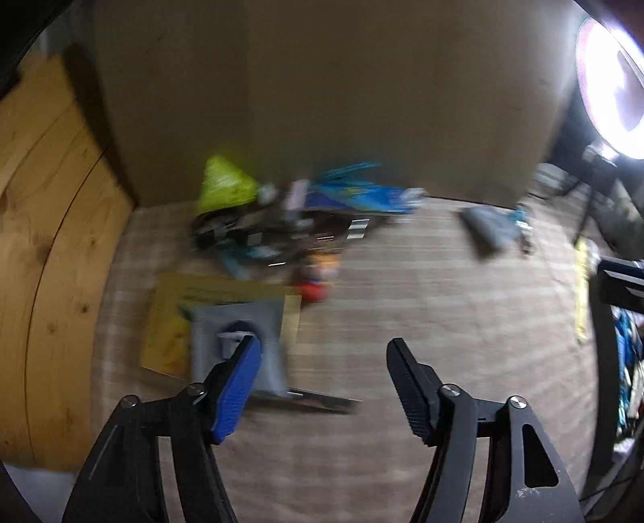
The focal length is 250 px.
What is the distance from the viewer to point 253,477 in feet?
0.475

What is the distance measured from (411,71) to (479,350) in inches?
10.34

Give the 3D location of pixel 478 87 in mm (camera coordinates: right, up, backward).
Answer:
(145, 170, -146)

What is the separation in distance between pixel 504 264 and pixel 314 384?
25.3 centimetres

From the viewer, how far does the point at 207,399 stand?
0.238ft

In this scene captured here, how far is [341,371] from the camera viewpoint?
0.189m

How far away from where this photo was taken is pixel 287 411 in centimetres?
17.3

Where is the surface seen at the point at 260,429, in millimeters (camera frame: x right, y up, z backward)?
(-49, -124, -165)

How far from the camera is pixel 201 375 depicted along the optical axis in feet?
0.496

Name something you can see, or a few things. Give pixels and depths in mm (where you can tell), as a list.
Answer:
- grey packet (238, 322): 171 mm
- ring light (612, 81)

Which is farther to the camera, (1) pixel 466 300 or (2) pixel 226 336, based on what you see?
(1) pixel 466 300

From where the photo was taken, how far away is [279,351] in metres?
0.168

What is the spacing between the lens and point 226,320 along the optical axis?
17.1 cm

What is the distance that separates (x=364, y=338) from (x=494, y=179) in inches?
9.97

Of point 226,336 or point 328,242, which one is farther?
point 328,242

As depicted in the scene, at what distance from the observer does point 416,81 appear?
0.157 meters
